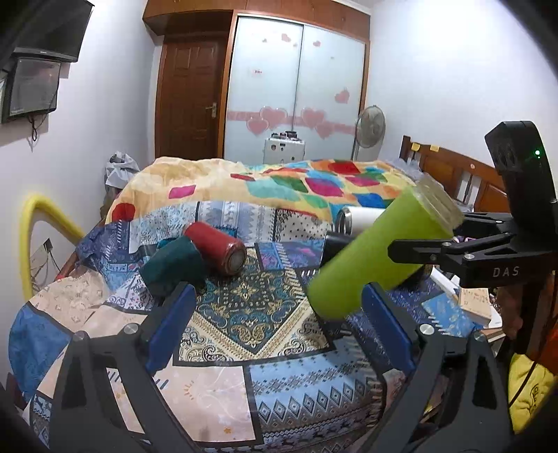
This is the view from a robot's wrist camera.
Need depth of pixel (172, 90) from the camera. Around 82 inches.
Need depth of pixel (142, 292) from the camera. Around 10 inches.
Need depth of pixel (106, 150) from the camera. Around 50 inches.
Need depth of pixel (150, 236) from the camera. Around 21 inches.
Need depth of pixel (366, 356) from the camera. Around 8 inches.
